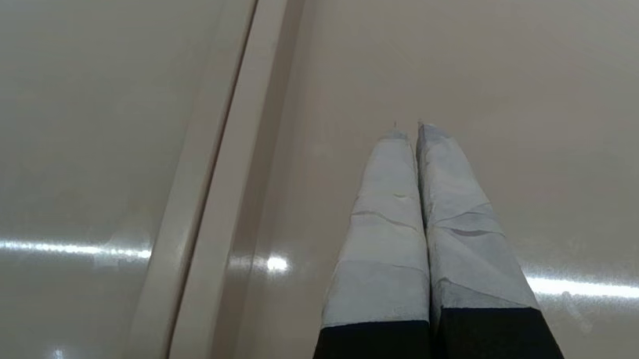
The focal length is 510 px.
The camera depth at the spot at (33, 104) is 27.7 cm.
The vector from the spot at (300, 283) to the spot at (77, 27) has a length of 19.9 cm.
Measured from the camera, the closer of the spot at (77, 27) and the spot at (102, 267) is the spot at (102, 267).
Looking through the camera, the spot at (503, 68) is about 24.9 cm away.
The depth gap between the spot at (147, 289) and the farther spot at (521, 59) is 3.4 cm.
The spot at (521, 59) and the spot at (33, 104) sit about 25.3 cm from each other.
